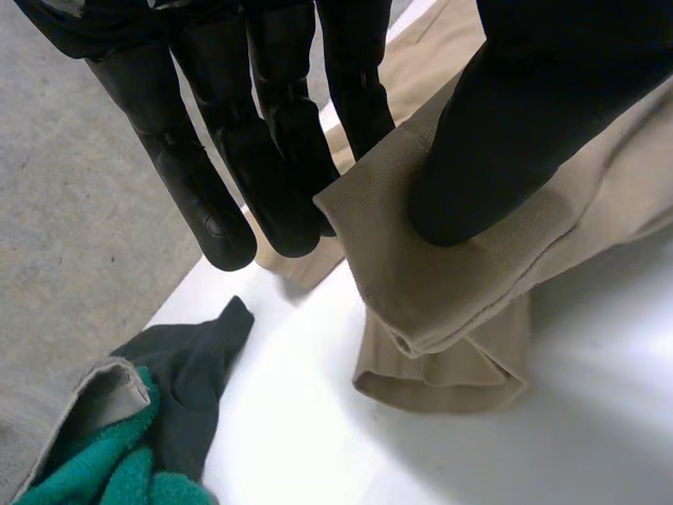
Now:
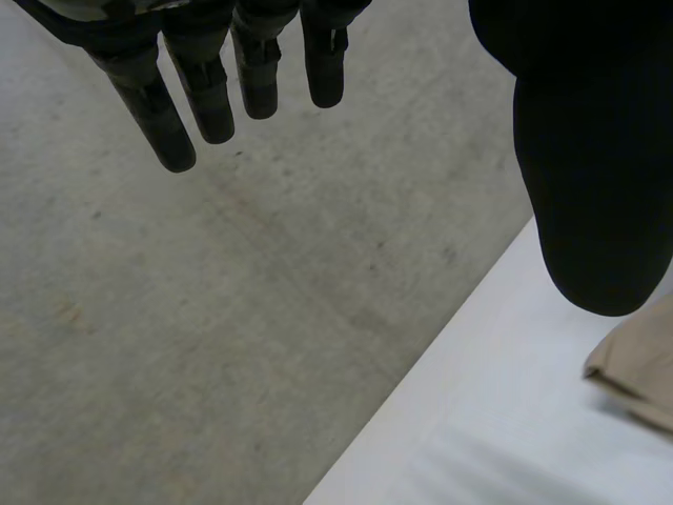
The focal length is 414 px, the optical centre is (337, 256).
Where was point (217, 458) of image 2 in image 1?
[71, 270]
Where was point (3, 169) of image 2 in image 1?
out of view
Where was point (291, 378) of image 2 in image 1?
[140, 194]
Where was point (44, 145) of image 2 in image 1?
out of view
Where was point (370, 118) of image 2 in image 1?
out of view
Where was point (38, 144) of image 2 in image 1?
out of view
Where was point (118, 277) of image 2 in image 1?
out of view
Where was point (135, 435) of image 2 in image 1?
out of view
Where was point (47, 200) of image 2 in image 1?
out of view
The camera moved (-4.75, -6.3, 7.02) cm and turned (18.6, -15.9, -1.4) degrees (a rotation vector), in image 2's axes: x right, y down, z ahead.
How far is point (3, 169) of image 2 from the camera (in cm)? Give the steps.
Same point in image 1: out of view, so can't triangulate
Depth ≈ 55.3 cm
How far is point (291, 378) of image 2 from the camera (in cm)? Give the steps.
Same point in image 1: (140, 194)
Lens distortion: small
Corrected for the turn = (140, 194) rotated by (-18.6, 15.9, 1.4) degrees = (268, 327)
Shift in y = 327 - 378 = -51 px
Pixels from centre = 327 - 256 = 71 px
Depth = (focal length × move down - pixels from centre × move ahead) / shift = (414 × (-6.3) - 71 × 7.02) / (-51) = (-2608.2 - 498.42) / (-51) = -3106.62 / (-51) = 60.9 cm
